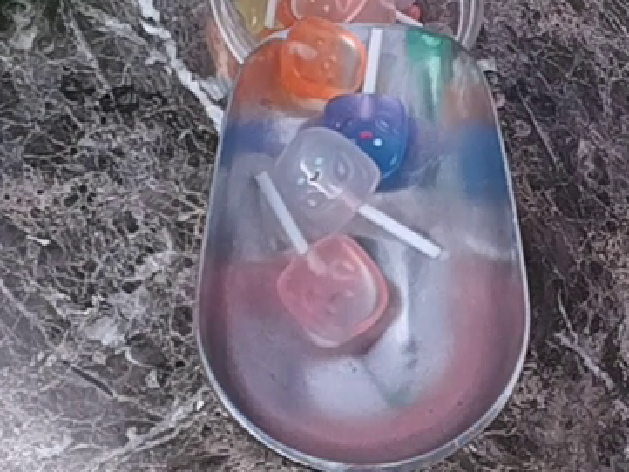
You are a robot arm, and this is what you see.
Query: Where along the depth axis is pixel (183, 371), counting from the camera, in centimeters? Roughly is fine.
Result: 21 centimeters.
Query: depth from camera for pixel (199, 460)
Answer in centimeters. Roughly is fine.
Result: 21 centimeters.
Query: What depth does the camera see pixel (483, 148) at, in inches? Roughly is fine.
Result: 5 inches.
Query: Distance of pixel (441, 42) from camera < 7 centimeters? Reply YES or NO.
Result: NO.
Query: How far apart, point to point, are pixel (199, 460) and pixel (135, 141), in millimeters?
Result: 119 millimeters.
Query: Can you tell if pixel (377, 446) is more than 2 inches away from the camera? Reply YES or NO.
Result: YES.
